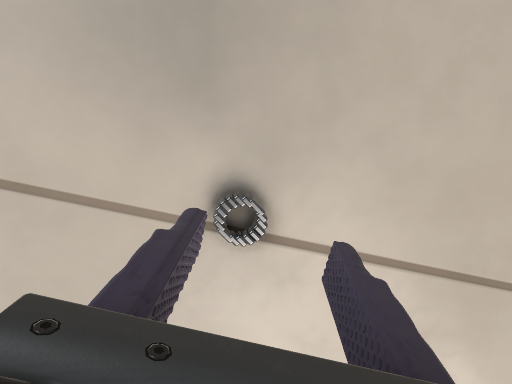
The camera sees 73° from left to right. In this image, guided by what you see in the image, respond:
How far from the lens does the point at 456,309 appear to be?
297 millimetres

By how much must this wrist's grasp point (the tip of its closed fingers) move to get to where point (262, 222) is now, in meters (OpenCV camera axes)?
(0.000, -0.007, 0.062)

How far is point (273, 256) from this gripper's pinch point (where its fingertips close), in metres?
0.089

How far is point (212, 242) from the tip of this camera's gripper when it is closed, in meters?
0.088

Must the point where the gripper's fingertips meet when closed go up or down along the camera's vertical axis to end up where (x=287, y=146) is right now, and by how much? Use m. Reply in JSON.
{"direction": "up", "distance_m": 0.061}

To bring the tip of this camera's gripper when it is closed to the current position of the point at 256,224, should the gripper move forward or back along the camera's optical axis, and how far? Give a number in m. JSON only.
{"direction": "forward", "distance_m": 0.063}

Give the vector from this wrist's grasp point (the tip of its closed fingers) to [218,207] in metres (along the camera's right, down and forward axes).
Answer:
(-0.031, -0.018, 0.056)

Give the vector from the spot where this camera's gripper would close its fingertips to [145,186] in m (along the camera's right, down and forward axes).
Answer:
(-0.083, -0.033, 0.063)

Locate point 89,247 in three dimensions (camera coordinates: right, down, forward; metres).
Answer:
(-0.122, 0.041, 0.255)

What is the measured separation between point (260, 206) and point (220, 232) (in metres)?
0.034

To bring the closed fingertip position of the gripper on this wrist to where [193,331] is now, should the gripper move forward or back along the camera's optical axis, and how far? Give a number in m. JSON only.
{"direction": "back", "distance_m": 0.113}

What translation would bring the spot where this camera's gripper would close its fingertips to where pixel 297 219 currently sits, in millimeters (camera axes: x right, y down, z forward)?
(26, -8, 79)

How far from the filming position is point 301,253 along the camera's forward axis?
0.888 ft

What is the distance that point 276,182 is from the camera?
25.4cm

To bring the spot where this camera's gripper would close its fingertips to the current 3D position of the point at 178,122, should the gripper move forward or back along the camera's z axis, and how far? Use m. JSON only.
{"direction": "forward", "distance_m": 0.053}

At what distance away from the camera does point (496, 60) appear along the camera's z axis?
0.799 ft

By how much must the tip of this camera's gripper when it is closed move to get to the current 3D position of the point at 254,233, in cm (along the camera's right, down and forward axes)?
(-0.6, 0.1, 6.3)

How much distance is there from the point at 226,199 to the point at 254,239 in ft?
0.117

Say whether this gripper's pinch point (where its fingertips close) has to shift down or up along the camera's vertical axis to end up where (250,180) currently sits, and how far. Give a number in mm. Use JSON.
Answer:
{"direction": "up", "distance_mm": 37}

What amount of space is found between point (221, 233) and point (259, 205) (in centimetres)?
3.3
